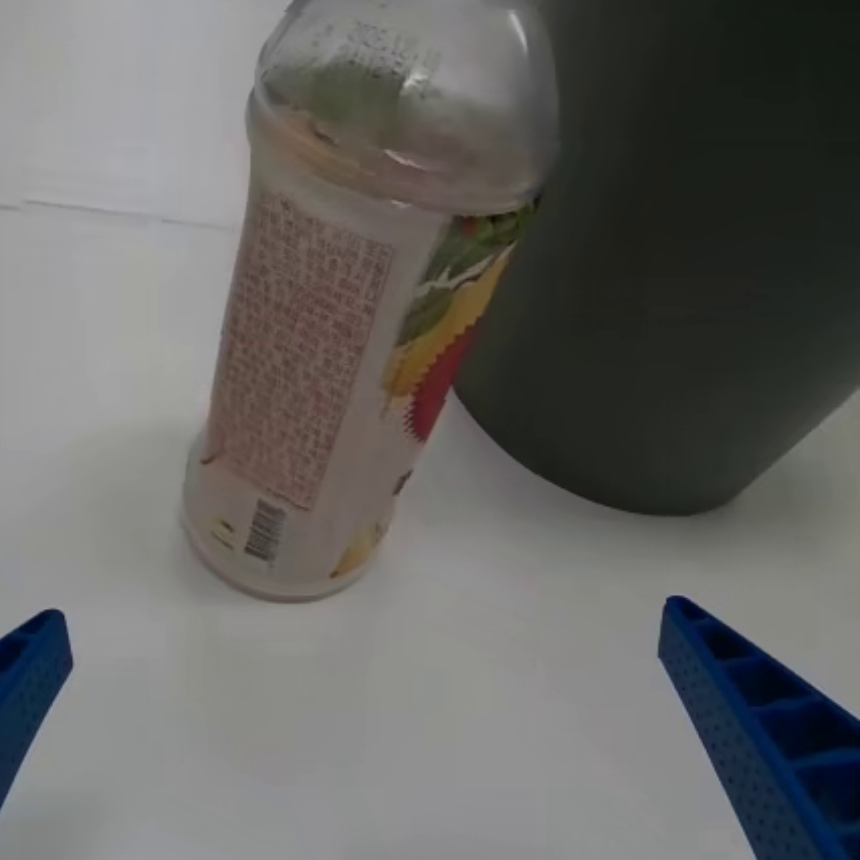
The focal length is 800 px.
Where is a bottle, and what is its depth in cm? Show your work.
Location: (366, 281)
Edge pixels: (251, 151), (536, 198)
Apparent size = sqrt((536 - 251)**2 + (198 - 151)**2) = 289 px
Actual size ~ 5.9 cm
Depth = focal length * actual size / apparent size = 800 * 5.9 / 289 = 16.3 cm
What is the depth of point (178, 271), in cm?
34.6
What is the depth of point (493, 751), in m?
0.227
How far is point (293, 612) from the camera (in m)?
0.243
